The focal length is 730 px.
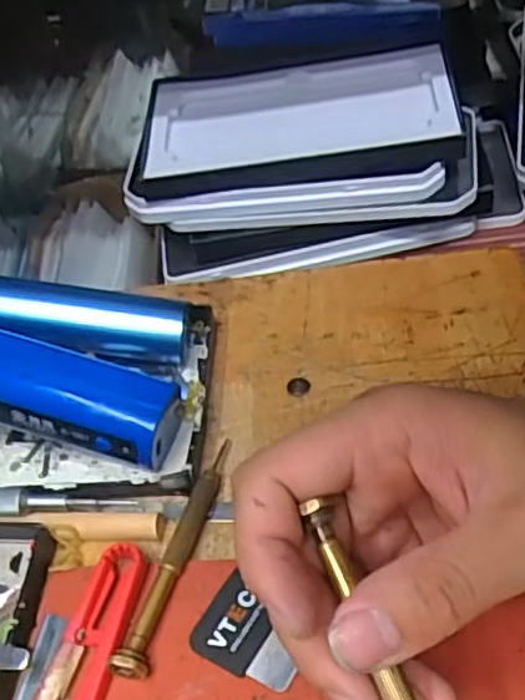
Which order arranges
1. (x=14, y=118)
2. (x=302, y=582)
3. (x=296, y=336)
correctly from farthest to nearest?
(x=14, y=118), (x=296, y=336), (x=302, y=582)

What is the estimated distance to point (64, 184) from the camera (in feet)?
2.04

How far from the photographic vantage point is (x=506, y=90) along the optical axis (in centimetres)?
46.1

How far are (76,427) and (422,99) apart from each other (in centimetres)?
25.9

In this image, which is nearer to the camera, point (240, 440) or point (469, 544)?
point (469, 544)

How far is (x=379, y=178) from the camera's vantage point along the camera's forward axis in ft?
1.29

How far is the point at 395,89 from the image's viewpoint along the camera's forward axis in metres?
0.43

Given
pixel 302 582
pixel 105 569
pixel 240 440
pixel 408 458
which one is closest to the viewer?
pixel 302 582

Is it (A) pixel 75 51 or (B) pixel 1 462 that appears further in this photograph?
(A) pixel 75 51

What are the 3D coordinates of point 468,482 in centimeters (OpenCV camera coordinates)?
(5.8, 3.8, 20.1)

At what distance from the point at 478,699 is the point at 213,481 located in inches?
5.34

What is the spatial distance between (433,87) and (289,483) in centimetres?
29.5

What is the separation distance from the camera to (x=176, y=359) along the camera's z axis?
35.2 cm

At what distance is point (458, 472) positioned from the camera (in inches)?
7.96

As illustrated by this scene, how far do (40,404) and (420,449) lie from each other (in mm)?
171

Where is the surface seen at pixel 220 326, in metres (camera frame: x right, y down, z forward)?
(-0.021, -0.010, 0.379)

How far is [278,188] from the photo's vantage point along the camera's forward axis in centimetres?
40.2

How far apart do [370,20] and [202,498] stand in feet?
1.00

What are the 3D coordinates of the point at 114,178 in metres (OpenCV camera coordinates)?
(-0.117, -0.133, 0.622)

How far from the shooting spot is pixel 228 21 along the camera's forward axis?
1.498 ft

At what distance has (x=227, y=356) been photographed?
14.32 inches

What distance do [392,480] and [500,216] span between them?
0.27 metres

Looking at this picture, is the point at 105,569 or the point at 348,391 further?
the point at 348,391
